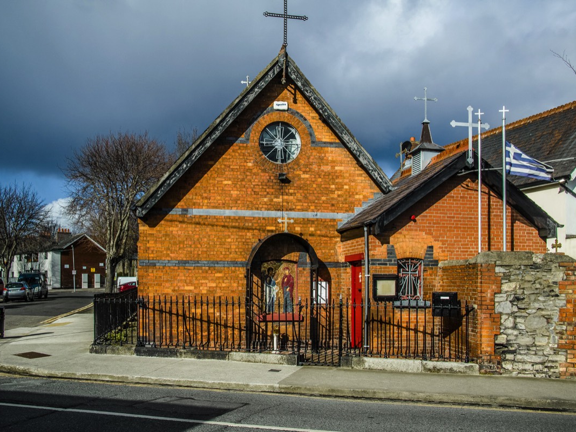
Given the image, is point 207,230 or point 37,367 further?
point 207,230

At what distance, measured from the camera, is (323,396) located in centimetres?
947

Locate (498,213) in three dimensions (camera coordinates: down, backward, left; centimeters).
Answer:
(-6, -1365, -515)

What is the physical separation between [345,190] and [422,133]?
11735 millimetres

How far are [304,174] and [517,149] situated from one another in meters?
5.25

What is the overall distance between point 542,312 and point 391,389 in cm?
376

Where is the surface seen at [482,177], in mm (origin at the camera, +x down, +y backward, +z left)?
(-921, -13283, -4644)

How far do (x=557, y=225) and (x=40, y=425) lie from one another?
12146mm

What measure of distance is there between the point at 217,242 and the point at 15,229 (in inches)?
1713

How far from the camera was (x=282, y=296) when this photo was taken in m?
14.3

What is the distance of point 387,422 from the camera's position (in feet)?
24.9

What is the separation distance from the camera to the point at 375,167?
1489cm

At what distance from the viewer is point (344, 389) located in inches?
377

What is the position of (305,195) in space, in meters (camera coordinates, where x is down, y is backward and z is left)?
(-0.55, -14.71, -0.47)

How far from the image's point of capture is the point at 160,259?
45.3 feet

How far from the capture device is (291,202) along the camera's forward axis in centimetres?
1461

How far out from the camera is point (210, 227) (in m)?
14.1

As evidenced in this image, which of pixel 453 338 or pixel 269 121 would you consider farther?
pixel 269 121

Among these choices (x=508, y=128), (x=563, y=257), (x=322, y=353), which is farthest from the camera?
(x=508, y=128)

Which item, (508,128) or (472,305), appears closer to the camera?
(472,305)

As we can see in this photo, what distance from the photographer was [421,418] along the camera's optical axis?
7851 millimetres

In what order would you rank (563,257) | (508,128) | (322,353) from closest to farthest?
(563,257) < (322,353) < (508,128)

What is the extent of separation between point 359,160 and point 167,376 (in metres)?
7.64
